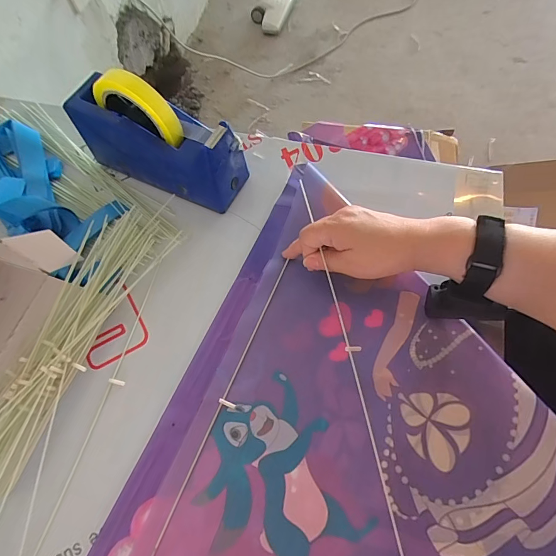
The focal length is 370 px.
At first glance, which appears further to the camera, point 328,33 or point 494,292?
point 328,33

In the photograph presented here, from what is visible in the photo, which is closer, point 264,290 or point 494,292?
point 494,292

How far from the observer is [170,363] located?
390 mm

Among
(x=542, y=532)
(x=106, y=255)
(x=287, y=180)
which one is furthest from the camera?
(x=287, y=180)

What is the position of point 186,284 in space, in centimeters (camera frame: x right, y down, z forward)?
(-10.6, 0.8, 42.8)

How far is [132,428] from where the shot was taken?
0.364 m

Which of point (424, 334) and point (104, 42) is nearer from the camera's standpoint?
point (424, 334)

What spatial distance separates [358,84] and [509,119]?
0.443 metres

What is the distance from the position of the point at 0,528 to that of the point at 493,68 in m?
1.507

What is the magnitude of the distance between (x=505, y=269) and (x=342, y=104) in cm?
98.0

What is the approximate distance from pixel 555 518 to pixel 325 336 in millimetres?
242

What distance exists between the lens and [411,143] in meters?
0.885

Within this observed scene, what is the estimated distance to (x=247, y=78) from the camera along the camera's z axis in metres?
1.160

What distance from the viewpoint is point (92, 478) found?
34.5 cm

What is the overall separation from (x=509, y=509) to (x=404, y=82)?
1166 millimetres

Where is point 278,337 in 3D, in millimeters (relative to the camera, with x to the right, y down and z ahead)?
(1, 64, 395)

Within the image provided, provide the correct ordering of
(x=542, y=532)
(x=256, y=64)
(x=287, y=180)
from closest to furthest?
(x=542, y=532)
(x=287, y=180)
(x=256, y=64)

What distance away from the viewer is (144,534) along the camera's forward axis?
324 millimetres

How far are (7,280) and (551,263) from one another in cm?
55.0

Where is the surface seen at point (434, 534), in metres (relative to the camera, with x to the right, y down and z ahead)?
(0.132, 0.217, 0.312)

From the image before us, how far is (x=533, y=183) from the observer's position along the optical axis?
0.908m

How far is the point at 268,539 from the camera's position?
1.043 ft

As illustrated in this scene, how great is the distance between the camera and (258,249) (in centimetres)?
44.0
